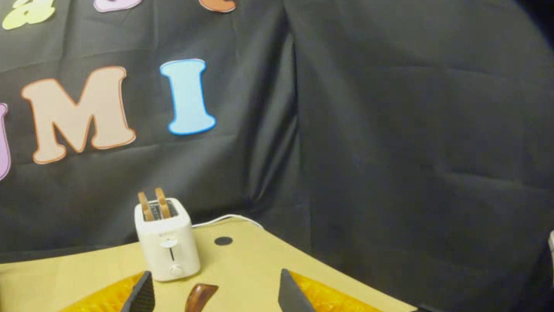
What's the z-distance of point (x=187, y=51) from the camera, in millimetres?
803 millimetres

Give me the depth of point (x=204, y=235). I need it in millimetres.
709 millimetres

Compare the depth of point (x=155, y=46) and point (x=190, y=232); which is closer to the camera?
point (x=190, y=232)

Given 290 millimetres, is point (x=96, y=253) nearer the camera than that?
no

